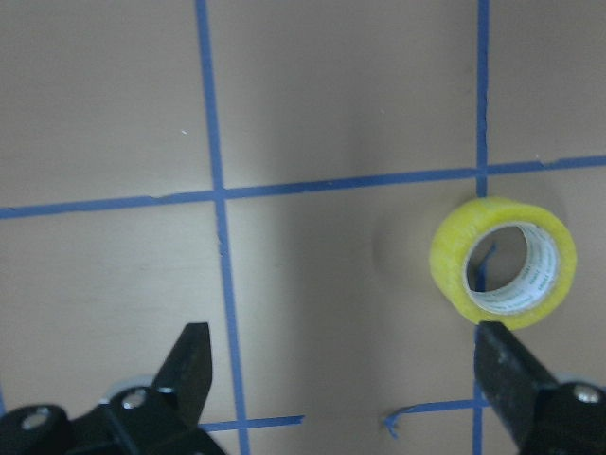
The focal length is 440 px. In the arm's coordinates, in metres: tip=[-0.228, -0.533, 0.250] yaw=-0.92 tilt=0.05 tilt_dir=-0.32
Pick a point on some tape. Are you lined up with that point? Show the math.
Tape: at (542, 284)
Spot straight below the gripper: (319, 218)
Error right in the image ≈ 0.193 m
Error up in the image ≈ -0.057 m
Image right, in the arm's axes = (cos(yaw), sin(yaw)) = (cos(-0.92), sin(-0.92)) = (0.606, -0.796)
Image up, in the arm's axes = (-sin(yaw), cos(yaw)) = (0.796, 0.606)
Move = error right × image right + error up × image up = 0.193 × (0.606, -0.796) + (-0.057) × (0.796, 0.606) = (0.072, -0.188) m
New position = tip + move = (-0.228, -0.533) + (0.072, -0.188) = (-0.156, -0.721) m
Length of the move = √(0.072² + (-0.188)²) = 0.201 m
Lined up (within 0.02 m)? 0.201 ≥ 0.02, so no
